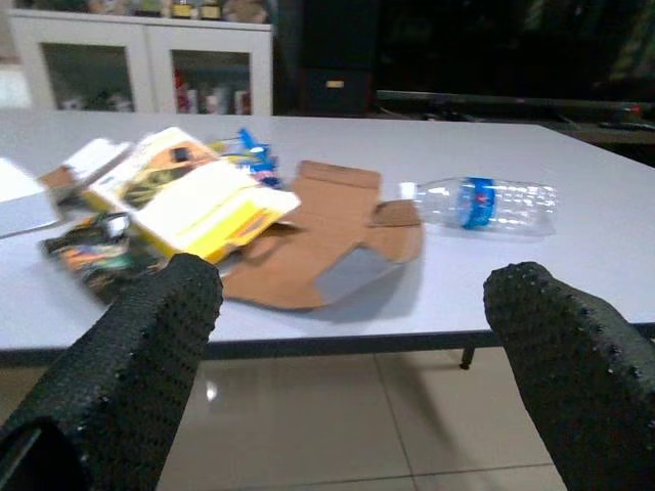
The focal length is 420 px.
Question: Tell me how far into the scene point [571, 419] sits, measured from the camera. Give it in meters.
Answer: 0.071 m.

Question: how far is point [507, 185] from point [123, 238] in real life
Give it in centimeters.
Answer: 40.5 cm.

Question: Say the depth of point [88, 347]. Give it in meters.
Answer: 0.063 m.

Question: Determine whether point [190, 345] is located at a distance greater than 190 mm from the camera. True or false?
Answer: False.

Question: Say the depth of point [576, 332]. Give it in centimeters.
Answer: 7.1 cm.

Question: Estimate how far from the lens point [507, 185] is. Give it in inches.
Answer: 18.6 in.

